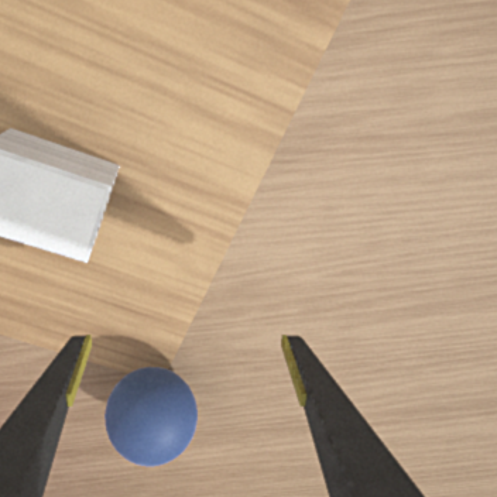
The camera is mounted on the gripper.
**What forward distance along the gripper's pointing direction separates the fingertips from the block (m)?**
Roughly 0.015 m

**sideways offset the block vs gripper
Answer in m.**
Left by 0.051 m

**tool tip to the spot at (411, 133), in tool frame
Answer in m.**
Right by 0.092 m, up by 0.065 m and forward by 0.051 m

**left or right to line up w/ the ball?**
Left

